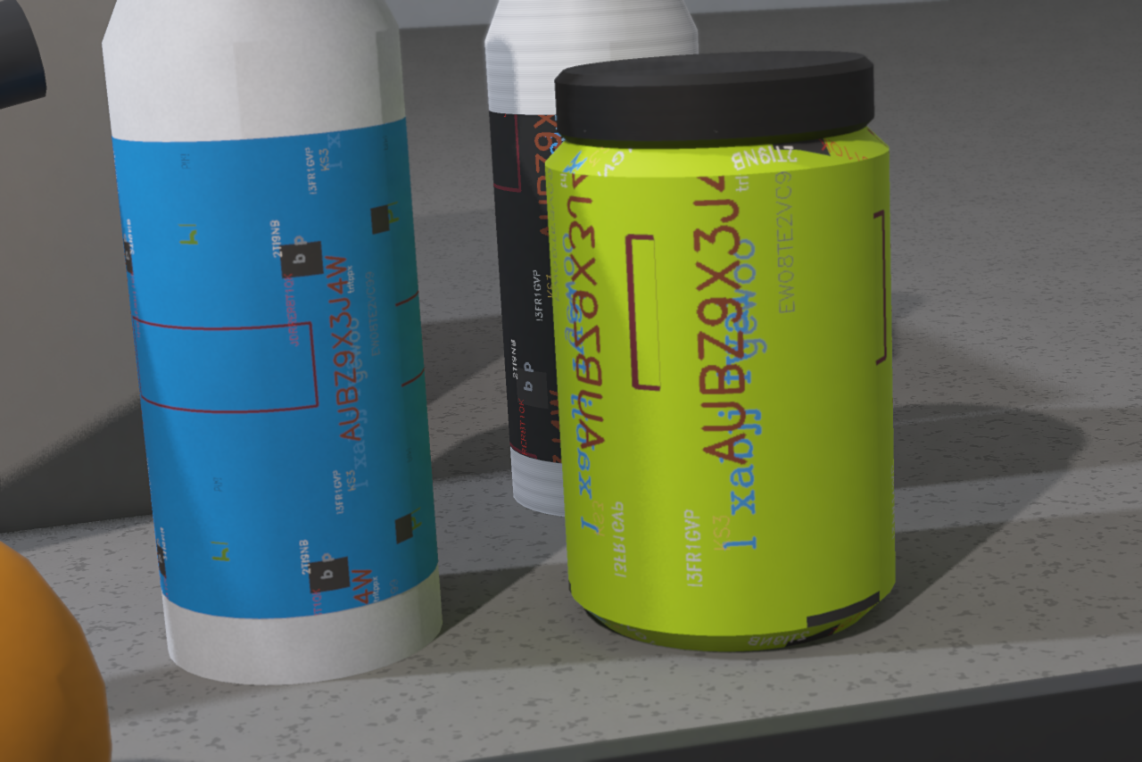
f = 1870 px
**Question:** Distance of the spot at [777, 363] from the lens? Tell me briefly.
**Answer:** I'd estimate 0.384 m.

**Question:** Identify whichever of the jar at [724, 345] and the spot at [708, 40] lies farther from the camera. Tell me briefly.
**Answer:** The spot at [708, 40] lies farther out.

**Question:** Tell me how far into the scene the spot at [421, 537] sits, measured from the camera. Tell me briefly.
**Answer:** I'd estimate 0.413 m.

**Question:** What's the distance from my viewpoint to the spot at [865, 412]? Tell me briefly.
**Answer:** Approximately 0.399 m.

